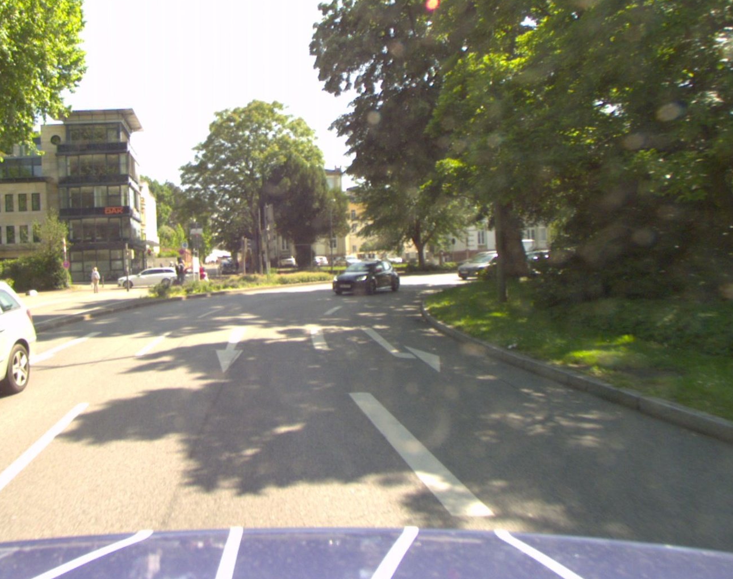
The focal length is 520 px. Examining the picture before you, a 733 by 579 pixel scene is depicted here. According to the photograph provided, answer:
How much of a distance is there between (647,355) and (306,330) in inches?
262

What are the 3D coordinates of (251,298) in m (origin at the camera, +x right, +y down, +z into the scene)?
(-5.02, 0.42, 21.62)

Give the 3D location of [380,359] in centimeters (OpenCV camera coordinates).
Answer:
(13, 115, 893)

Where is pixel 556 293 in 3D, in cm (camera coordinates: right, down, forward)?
(351, 6, 1142)

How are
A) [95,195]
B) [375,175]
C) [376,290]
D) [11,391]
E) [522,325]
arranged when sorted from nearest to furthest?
[11,391] → [522,325] → [376,290] → [375,175] → [95,195]

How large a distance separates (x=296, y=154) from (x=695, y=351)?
51044mm

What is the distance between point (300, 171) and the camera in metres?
52.7

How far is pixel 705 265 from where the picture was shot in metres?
10.6

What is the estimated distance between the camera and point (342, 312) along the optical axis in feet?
53.6

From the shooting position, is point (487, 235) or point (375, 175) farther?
point (487, 235)

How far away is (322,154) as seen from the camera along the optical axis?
59.6 metres

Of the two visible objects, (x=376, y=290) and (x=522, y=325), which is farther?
(x=376, y=290)

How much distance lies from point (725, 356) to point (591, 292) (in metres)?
4.04

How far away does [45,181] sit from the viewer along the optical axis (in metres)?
46.9

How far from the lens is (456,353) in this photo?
972cm

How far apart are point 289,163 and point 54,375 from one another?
1918 inches

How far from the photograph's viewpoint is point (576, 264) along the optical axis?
471 inches

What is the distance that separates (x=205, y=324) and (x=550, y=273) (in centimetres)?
805

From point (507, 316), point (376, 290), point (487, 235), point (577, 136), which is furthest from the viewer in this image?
point (487, 235)

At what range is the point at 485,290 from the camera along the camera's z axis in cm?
2127

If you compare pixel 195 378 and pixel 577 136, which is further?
pixel 577 136

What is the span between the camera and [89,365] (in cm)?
802

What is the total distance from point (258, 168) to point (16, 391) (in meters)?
50.8
